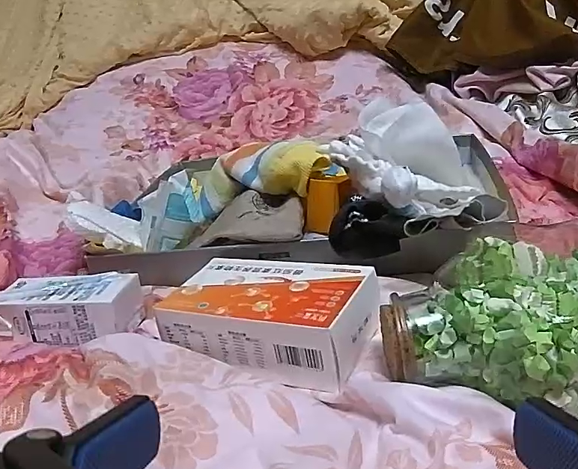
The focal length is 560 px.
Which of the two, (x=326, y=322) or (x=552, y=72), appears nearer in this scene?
(x=326, y=322)

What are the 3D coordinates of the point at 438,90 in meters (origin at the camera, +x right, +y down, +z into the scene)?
(0.220, -0.219, 0.793)

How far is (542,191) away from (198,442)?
1.298 ft

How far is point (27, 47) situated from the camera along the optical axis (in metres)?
0.997

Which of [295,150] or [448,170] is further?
[295,150]

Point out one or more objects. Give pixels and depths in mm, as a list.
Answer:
- grey tray (412, 254): 381 mm
- white carton (69, 310): 364 mm
- orange box (275, 321): 315 mm
- white cloth (413, 160): 399 mm
- striped sock (271, 164): 454 mm

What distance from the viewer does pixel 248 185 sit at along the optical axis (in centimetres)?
47.3

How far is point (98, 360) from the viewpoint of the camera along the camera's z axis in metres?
0.311

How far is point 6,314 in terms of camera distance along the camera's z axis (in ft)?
1.234

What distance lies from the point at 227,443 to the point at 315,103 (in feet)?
2.126

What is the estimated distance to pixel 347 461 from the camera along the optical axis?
9.65 inches

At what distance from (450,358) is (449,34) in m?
0.702

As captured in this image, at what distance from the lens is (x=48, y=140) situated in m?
0.791

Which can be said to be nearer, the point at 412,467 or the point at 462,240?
the point at 412,467

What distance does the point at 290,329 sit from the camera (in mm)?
310

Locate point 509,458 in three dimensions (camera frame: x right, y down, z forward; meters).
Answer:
(0.105, 0.107, 0.237)

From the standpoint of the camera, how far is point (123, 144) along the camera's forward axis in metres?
0.795

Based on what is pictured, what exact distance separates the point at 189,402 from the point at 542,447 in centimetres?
22.9
